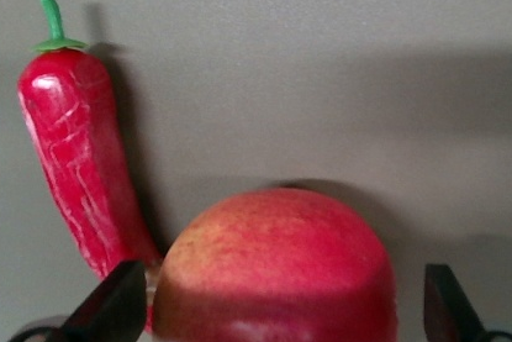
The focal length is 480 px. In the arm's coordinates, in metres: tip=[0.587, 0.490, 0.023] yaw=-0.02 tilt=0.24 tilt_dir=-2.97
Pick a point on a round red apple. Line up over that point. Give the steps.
Round red apple: at (274, 295)
Where the gripper would land: (288, 274)
Offset right in the image ~ 0.008 m, ignoring height (the point only appears left of the landing spot because of the viewpoint)
Offset up in the image ~ 0.014 m, ignoring height (the point only appears below the landing spot because of the viewpoint)
Image right, in the arm's axes = (cos(yaw), sin(yaw)) = (cos(-0.02), sin(-0.02)) = (1.000, -0.020)
Image up, in the arm's axes = (-sin(yaw), cos(yaw)) = (0.020, 1.000)
Move = offset right * image right + offset up * image up = 0.008 * (1.000, -0.020) + 0.014 * (0.020, 1.000) = (0.008, 0.014) m
New position = tip + move = (0.587, 0.490) + (0.008, 0.014) = (0.595, 0.504) m
Length of the move = sqrt(0.008**2 + 0.014**2) = 0.016 m
Already lined up (within 0.02 m)? 0.016 < 0.02, so yes
